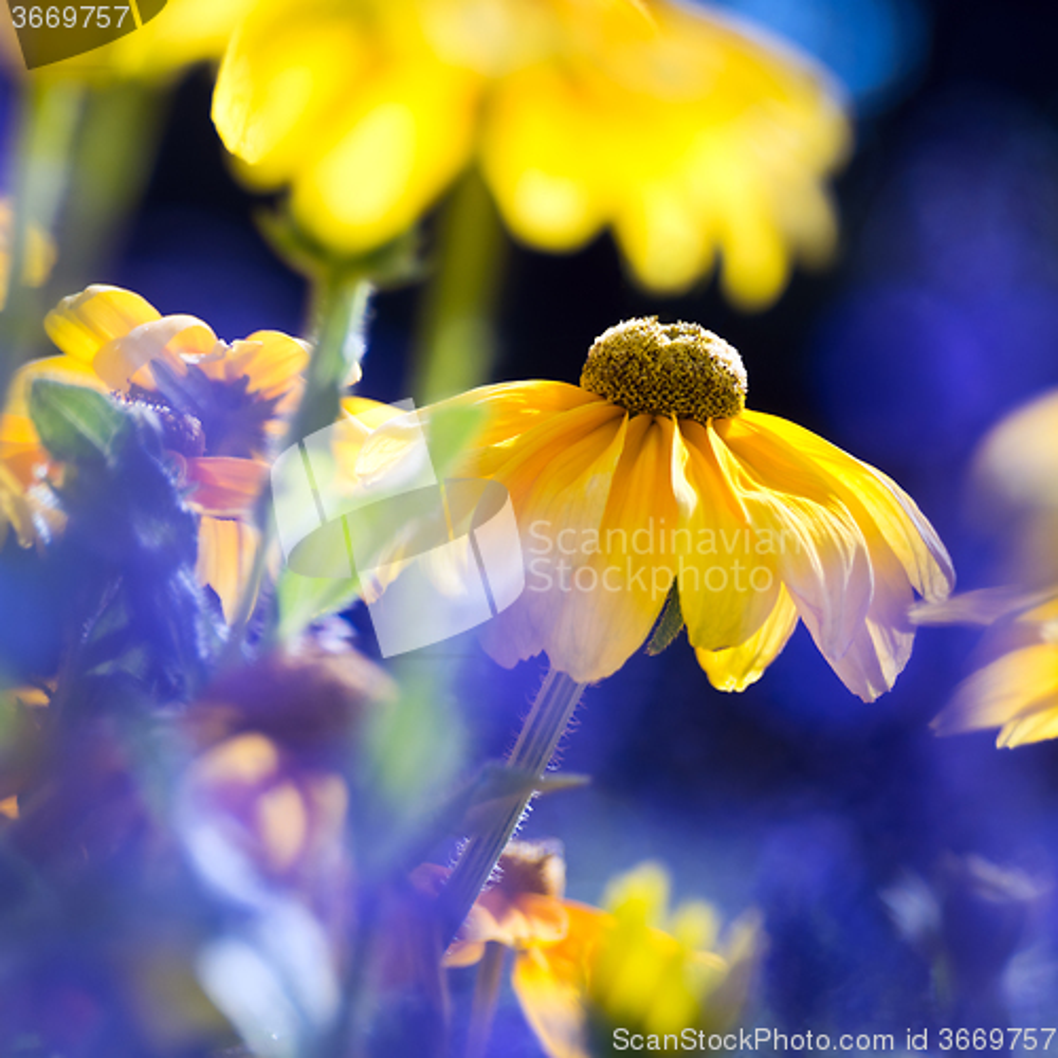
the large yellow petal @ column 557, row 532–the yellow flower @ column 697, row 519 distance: 1.7 centimeters.
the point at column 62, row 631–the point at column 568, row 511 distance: 6.3 centimeters.
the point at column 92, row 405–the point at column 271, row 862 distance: 4.8 centimeters.
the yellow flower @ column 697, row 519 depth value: 18.5 centimeters.
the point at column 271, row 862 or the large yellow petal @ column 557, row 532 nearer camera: The point at column 271, row 862.
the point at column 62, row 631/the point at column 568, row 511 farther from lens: The point at column 568, row 511.
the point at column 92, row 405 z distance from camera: 14.8 centimeters.
